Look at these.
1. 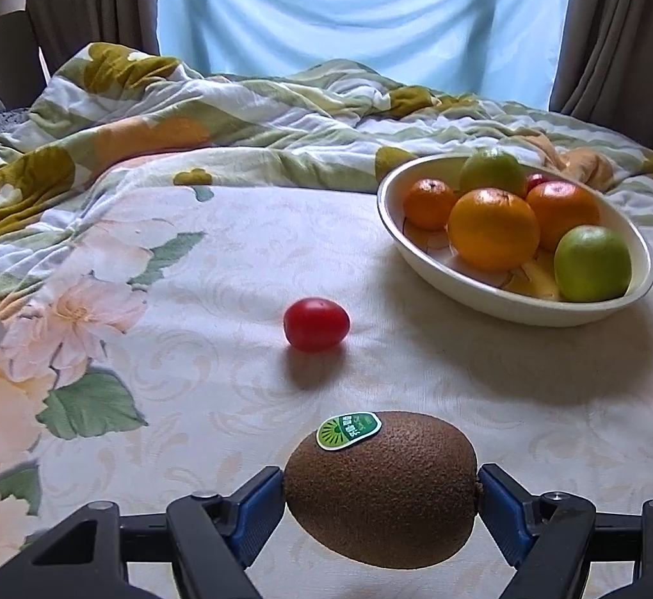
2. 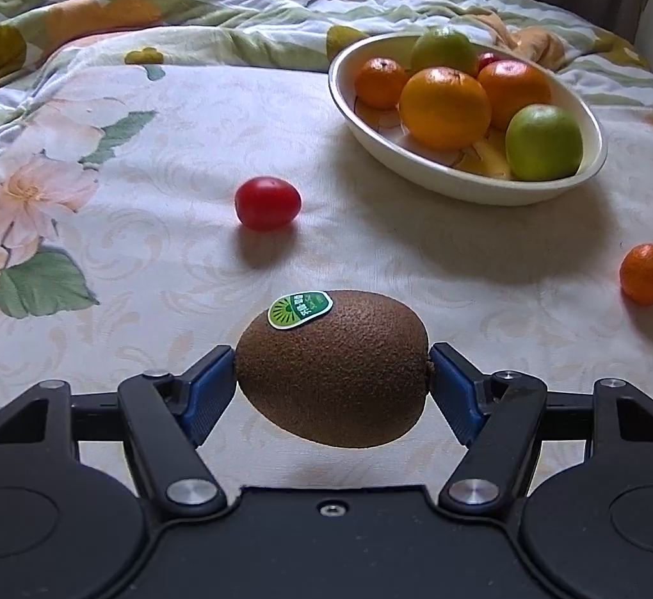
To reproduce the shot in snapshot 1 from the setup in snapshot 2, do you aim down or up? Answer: up
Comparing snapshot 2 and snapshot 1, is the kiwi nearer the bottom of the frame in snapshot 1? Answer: yes
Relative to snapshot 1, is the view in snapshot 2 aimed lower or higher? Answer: lower
